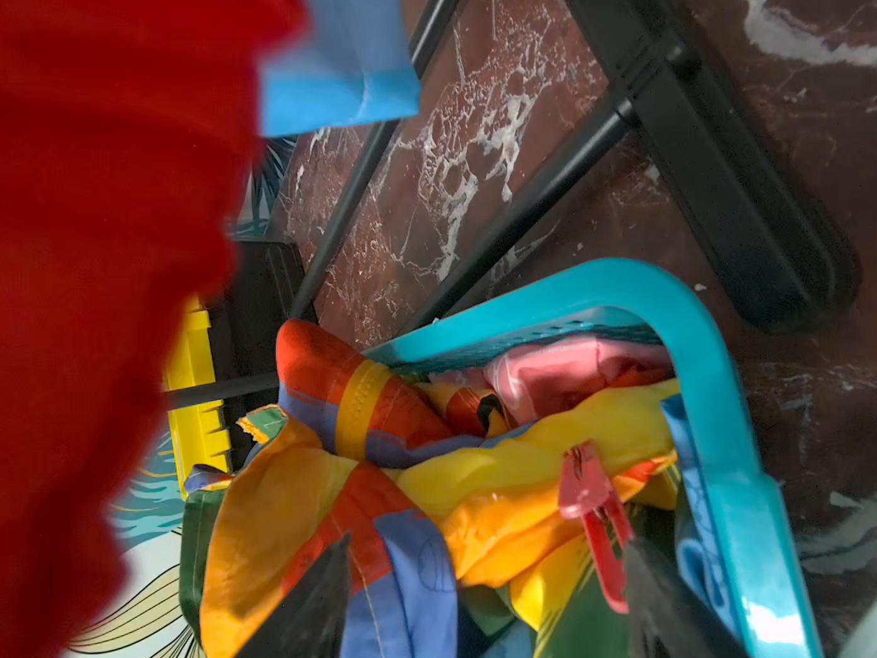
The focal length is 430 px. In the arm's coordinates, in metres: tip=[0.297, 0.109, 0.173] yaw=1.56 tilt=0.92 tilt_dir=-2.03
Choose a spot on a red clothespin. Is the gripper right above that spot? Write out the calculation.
Red clothespin: pixel (593, 511)
Where the gripper would land: (600, 498)
Gap right in the picture ~ -0.002 m
Gap up in the picture ~ -0.004 m
Picture right, in the arm's axes = (cos(yaw), sin(yaw)) = (cos(1.56), sin(1.56)) = (0.011, 1.000)
Picture up, in the arm's axes = (-sin(yaw), cos(yaw)) = (-1.000, 0.011)
Move = gap right * picture right + gap up * picture up = -0.002 * (0.011, 1.000) + (-0.004) * (-1.000, 0.011) = (0.004, -0.002) m
Target = tip + move = (0.297, 0.109) + (0.004, -0.002) = (0.301, 0.107) m
Distance to move = sqrt(0.004**2 + (-0.002)**2) = 0.004 m
Lined up (within 0.02 m)? 0.004 < 0.02, so yes
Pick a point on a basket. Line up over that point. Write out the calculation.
Basket: pixel (708, 353)
Where the gripper would land: (600, 498)
Gap right in the picture ~ 0.021 m
Gap up in the picture ~ 0.040 m
Picture right, in the arm's axes = (cos(yaw), sin(yaw)) = (cos(1.56), sin(1.56)) = (0.011, 1.000)
Picture up, in the arm's axes = (-sin(yaw), cos(yaw)) = (-1.000, 0.011)
Move = gap right * picture right + gap up * picture up = 0.021 * (0.011, 1.000) + 0.040 * (-1.000, 0.011) = (-0.040, 0.021) m
Target = tip + move = (0.297, 0.109) + (-0.040, 0.021) = (0.257, 0.130) m
Distance to move = sqrt((-0.040)**2 + 0.021**2) = 0.045 m
Already lined up (within 0.02 m)? 0.045 >= 0.02, so no
